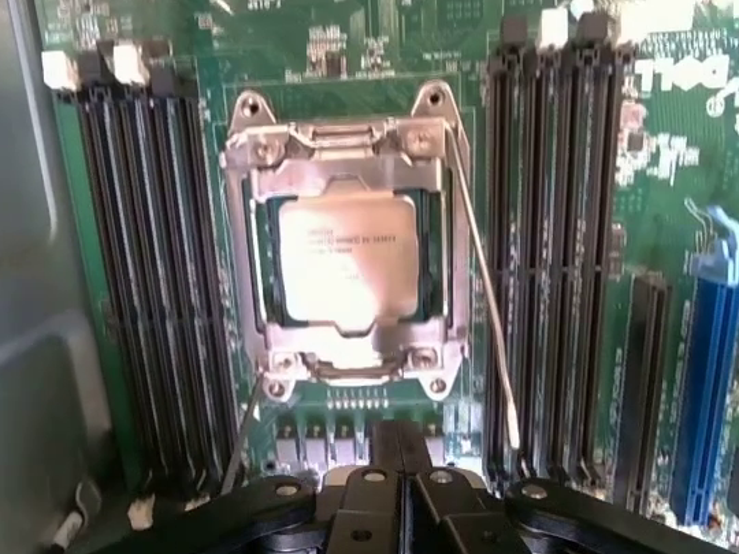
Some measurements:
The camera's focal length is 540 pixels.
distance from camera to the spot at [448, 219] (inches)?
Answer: 6.6 inches.
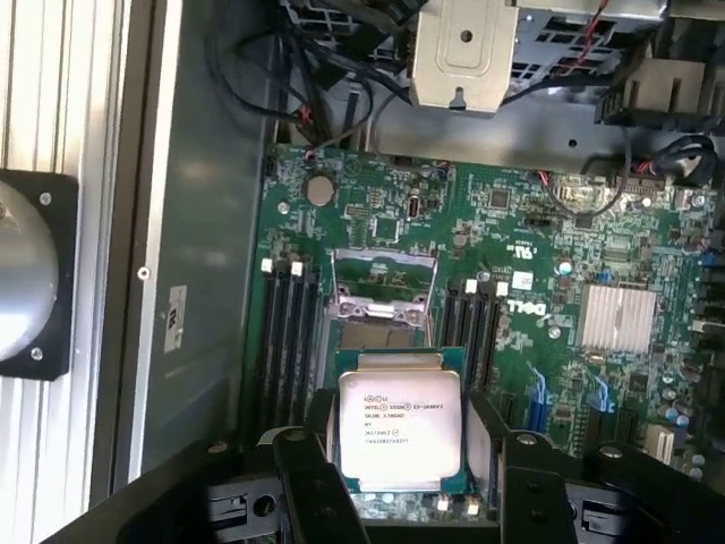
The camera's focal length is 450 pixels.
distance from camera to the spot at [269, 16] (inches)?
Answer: 10.3 inches.
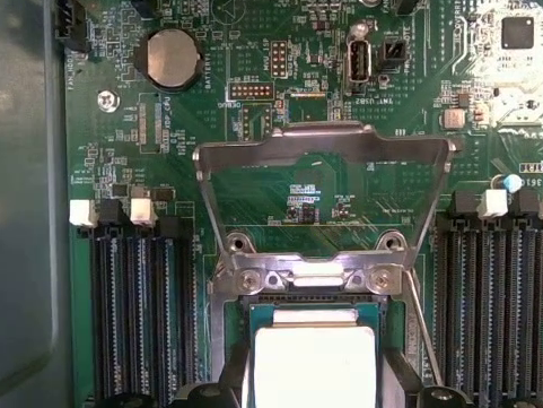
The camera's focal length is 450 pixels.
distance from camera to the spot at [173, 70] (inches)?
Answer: 6.2 inches.
